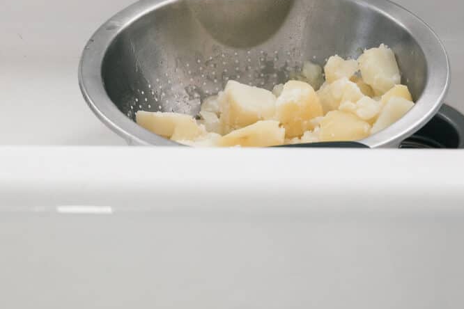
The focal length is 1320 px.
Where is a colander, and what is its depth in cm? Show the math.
Location: (247, 45)
Opposite edges: (82, 56), (435, 36)
Span in pixels = sqrt((435 - 82)**2 + (56 - 36)**2) = 354 px
Actual span ~ 28.5 cm
Distance from the camera = focal length * actual span / span in pixels = 1320 * 28.5 / 354 = 106.3 cm
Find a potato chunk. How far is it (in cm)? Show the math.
Location: (255, 136)
Opposite edges: (218, 140), (284, 131)
Span in pixels = sqrt((284 - 218)**2 + (140 - 131)**2) = 67 px
Actual span ~ 4.8 cm
Distance from the camera = focal length * actual span / span in pixels = 1320 * 4.8 / 67 = 94.6 cm
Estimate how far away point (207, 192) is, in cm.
74.0
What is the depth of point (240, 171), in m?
0.74
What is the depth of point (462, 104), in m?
1.10
